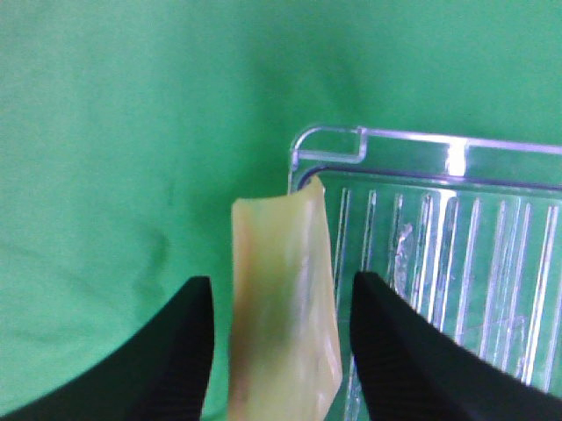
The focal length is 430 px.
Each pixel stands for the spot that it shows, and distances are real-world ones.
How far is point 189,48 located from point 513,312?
0.17 meters

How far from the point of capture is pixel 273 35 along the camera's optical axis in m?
0.17

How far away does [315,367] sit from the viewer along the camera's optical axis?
0.13m

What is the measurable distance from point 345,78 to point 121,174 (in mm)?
95

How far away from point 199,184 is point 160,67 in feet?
0.15

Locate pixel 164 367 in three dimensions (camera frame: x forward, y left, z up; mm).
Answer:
(79, 21, -32)

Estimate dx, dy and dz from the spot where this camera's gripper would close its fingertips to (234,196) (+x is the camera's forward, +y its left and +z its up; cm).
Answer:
(5.1, 1.8, 2.9)

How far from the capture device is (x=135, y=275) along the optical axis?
172mm

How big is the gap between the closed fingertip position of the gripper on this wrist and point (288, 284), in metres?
0.008

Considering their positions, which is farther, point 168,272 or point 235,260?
point 168,272

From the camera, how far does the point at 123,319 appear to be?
0.17 m

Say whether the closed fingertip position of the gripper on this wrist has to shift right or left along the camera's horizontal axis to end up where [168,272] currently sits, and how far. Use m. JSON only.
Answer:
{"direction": "left", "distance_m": 0.044}

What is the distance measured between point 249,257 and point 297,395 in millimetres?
45

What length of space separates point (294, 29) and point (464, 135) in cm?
8.1

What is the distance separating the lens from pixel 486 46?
0.17 m

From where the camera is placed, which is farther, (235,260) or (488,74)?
(488,74)

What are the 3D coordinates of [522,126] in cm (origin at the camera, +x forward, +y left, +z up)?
(17.9, -10.0, 2.6)

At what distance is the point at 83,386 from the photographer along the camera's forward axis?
0.227 ft

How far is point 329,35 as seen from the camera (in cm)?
16.8

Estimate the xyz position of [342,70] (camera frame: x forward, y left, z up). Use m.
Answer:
(0.170, -0.025, 0.047)

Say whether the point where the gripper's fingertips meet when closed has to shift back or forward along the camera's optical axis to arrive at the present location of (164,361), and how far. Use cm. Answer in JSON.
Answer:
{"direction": "back", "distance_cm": 4.1}

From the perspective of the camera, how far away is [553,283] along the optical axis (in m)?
0.19

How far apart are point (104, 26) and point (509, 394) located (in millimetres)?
165

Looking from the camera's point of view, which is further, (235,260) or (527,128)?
(527,128)

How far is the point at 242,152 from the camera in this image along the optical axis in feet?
0.56
